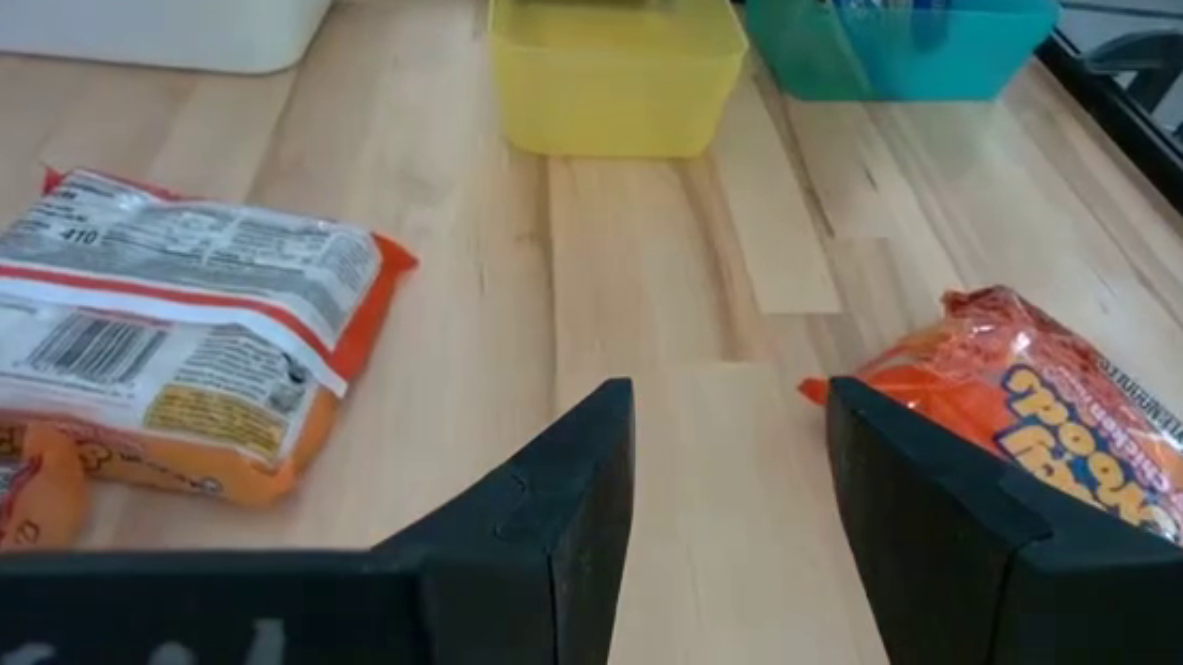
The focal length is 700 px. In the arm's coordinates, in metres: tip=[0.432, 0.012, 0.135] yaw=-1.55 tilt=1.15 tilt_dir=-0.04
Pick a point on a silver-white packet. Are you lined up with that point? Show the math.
Silver-white packet: at (189, 313)
Spot straight below the gripper: below the picture
Error right in the picture: about -0.158 m
Error up in the picture: about 0.090 m
Picture right, in the arm's axes = (cos(yaw), sin(yaw)) = (cos(-1.55), sin(-1.55)) = (0.021, -1.000)
Picture up, in the arm's axes = (-sin(yaw), cos(yaw)) = (1.000, 0.021)
Move = error right * picture right + error up * picture up = -0.158 * (0.021, -1.000) + 0.090 * (1.000, 0.021) = (0.087, 0.160) m
Goal = tip + move = (0.432, 0.012) + (0.087, 0.160) = (0.519, 0.172) m
Length of the move = sqrt(0.087^2 + 0.160^2) = 0.182 m
Lined up (within 0.02 m)? 0.182 >= 0.02, so no
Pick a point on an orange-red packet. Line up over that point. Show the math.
Orange-red packet: at (1064, 432)
Spot straight below the gripper: below the picture
Error right in the picture: about 0.146 m
Error up in the picture: about 0.073 m
Picture right, in the arm's axes = (cos(yaw), sin(yaw)) = (cos(-1.55), sin(-1.55)) = (0.021, -1.000)
Picture up, in the arm's axes = (-sin(yaw), cos(yaw)) = (1.000, 0.021)
Move = error right * picture right + error up * picture up = 0.146 * (0.021, -1.000) + 0.073 * (1.000, 0.021) = (0.076, -0.144) m
Goal = tip + move = (0.432, 0.012) + (0.076, -0.144) = (0.508, -0.132) m
Length of the move = sqrt(0.076^2 + (-0.144)^2) = 0.163 m
Lined up already (within 0.02 m)? 0.163 >= 0.02, so no
